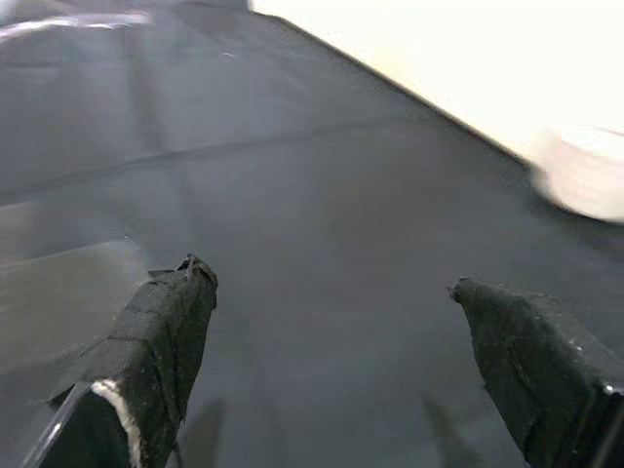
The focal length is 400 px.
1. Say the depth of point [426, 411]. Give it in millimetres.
138 mm
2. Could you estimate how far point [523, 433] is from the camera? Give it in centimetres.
8 cm
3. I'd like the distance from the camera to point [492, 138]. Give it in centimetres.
31 cm
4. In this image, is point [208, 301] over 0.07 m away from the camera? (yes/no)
yes
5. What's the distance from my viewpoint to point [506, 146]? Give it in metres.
0.31 m
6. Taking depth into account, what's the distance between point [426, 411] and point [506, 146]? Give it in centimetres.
24 cm
